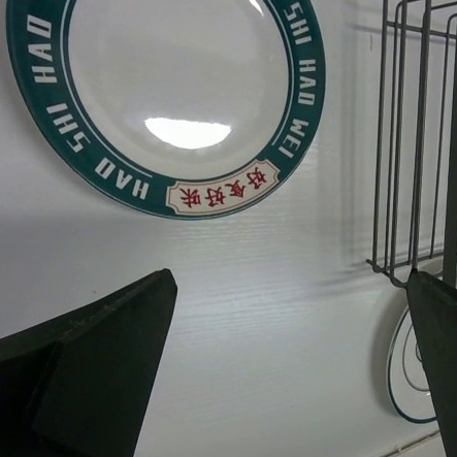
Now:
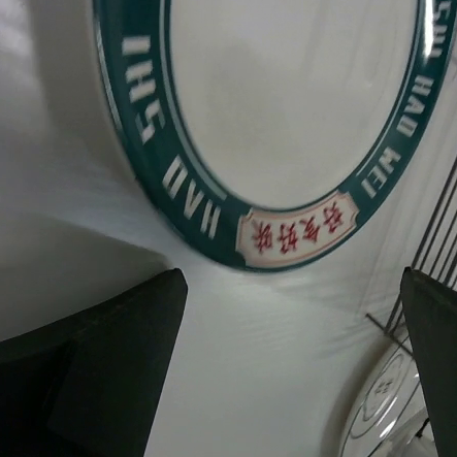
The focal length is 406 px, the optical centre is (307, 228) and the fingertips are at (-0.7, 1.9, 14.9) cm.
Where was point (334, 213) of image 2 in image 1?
[257, 175]
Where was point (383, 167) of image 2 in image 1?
[295, 133]
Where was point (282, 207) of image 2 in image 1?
[206, 178]
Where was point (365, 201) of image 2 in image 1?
[285, 162]
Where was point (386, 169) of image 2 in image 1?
[298, 134]
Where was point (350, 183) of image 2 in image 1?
[267, 151]
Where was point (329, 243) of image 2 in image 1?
[255, 196]
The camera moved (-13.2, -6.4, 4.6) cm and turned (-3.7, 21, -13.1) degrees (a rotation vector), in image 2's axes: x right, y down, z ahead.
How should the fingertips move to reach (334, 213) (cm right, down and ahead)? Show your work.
In image 1: (257, 175)
Lens distortion: small
With the camera's turn undone = (257, 175) rotated by (3.7, -21, 13.1) degrees = (110, 110)
Disparity in x = 110 - 334 = -224 px
Pixels from centre = 110 - 307 = -197 px
Depth = (focal length · move right - pixels from centre · move ahead) / disparity = (406 · (-13.2) - (-197) · 4.6) / (-224) = (-5359.2 - (-906.2)) / (-224) = -4453 / (-224) = 19.9 cm
Right of the camera = (x - centre x) · depth / focal length = (334 - 307) · 19.9 / 406 = 1.3 cm
Down from the camera = (y - centre y) · depth / focal length = (213 - 228) · 19.9 / 406 = -0.7 cm
From the fingertips = (right, down, depth) - fingertips = (1.3, -0.7, 19.9) - (-0.7, 1.9, 14.9) = (2.0, -2.6, 5.0) cm
Between the fingers? no
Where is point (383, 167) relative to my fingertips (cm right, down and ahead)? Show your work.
In image 1: (295, 133)
Lens distortion: small
With the camera's turn undone = (295, 133) rotated by (3.7, -21, 13.1) degrees = (165, 78)
Disparity in x = 165 - 383 = -218 px
Pixels from centre = 165 - 307 = -142 px
Depth = (focal length · move right - pixels from centre · move ahead) / disparity = (406 · (-13.2) - (-142) · 4.6) / (-218) = (-5359.2 - (-653.2)) / (-218) = -4706 / (-218) = 21.6 cm
Right of the camera = (x - centre x) · depth / focal length = (383 - 307) · 21.6 / 406 = 4.0 cm
Down from the camera = (y - centre y) · depth / focal length = (167 - 228) · 21.6 / 406 = -3.2 cm
From the fingertips = (right, down, depth) - fingertips = (4.0, -3.2, 21.6) - (-0.7, 1.9, 14.9) = (4.7, -5.1, 6.7) cm
Between the fingers? no
